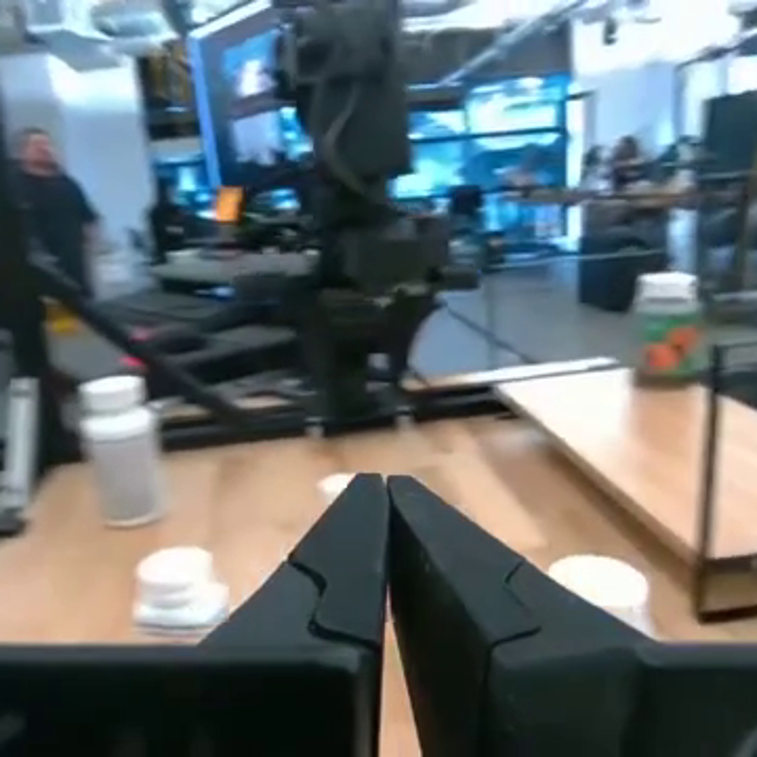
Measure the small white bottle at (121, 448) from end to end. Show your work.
True size ≈ 13.8 cm
Edges: (111, 376), (132, 526)
Apparent size = √((132 − 111)² + (526 − 376)²) = 151 px
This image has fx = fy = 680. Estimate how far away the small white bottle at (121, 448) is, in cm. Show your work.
Depth = focal length × true size / apparent size = 680 × 13.8 / 151 = 62.1 cm
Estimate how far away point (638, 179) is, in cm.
443.1
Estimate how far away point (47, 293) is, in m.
0.76
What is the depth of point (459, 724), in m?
0.07
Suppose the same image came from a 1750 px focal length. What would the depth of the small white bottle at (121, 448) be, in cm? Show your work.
Depth = focal length × true size / apparent size = 1750 × 13.8 / 151 = 159.9 cm
